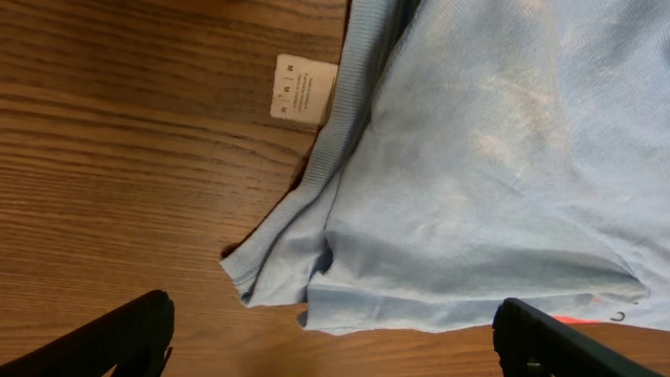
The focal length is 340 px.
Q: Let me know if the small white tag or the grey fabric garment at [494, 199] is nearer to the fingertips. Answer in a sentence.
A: The answer is the small white tag.
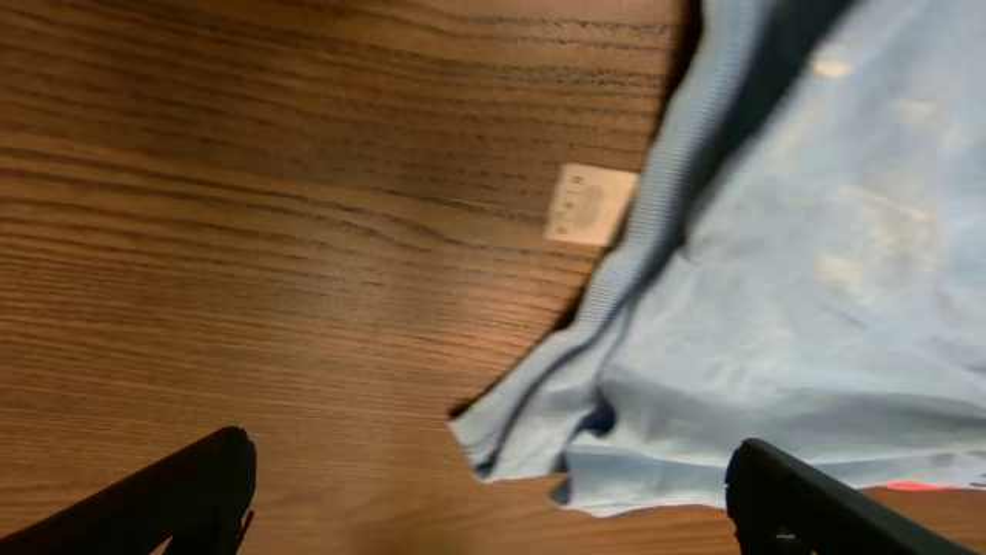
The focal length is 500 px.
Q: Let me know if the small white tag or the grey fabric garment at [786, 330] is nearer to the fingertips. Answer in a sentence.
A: The answer is the small white tag.
